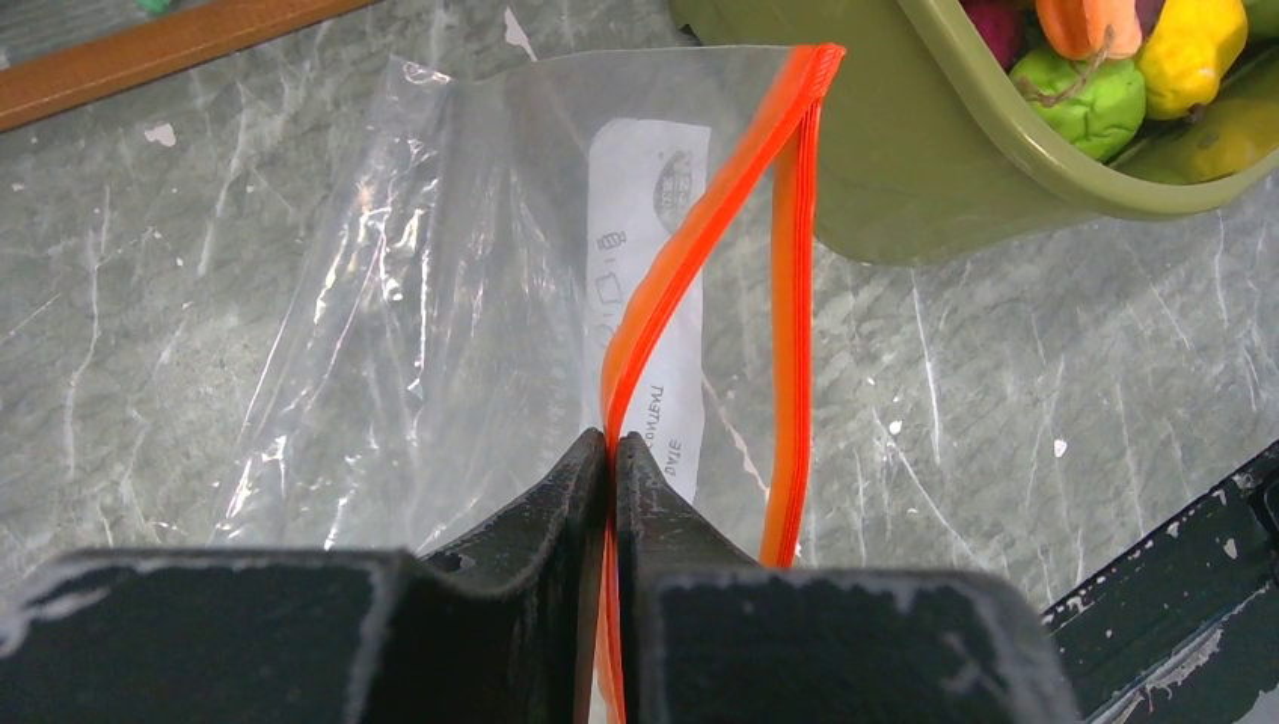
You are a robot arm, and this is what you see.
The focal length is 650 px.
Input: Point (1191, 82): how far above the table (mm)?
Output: It's 97 millimetres up.
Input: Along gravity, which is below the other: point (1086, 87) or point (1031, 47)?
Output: Point (1031, 47) is lower.
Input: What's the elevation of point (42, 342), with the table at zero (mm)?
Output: Its height is 0 millimetres.
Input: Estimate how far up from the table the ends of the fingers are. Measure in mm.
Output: I'd estimate 179 millimetres.
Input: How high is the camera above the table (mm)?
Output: The camera is at 328 millimetres.
